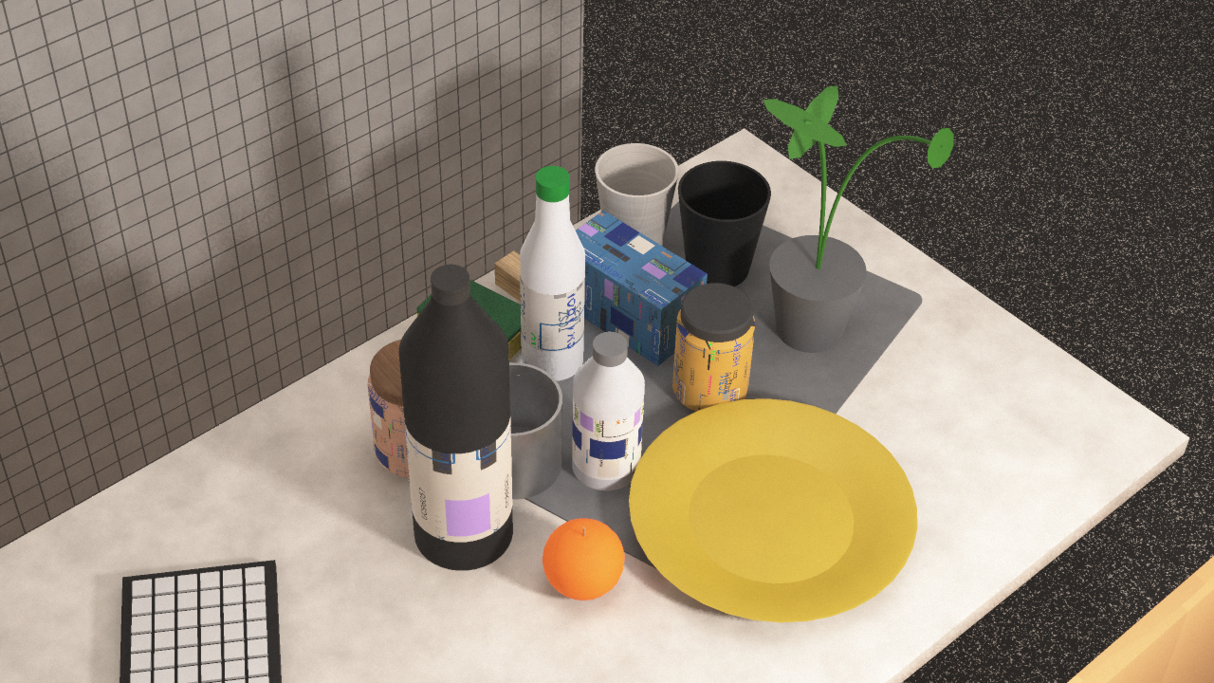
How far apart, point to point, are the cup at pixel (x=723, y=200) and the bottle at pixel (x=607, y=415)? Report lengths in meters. Somewhere around 0.36 m.
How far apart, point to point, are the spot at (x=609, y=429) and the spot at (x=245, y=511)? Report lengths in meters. Somewhere around 0.34 m.
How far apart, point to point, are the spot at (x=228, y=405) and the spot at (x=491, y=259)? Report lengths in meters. Somewhere around 0.40 m.
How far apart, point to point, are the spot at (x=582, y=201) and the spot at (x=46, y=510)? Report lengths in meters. Somewhere around 1.34 m.
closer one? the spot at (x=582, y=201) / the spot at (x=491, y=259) The spot at (x=491, y=259).
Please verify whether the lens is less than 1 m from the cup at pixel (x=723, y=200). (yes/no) No.
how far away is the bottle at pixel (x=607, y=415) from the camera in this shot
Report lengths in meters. The bottle at pixel (x=607, y=415) sits about 1.61 m away.
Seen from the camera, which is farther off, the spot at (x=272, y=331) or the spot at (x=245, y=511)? The spot at (x=272, y=331) sits farther back.
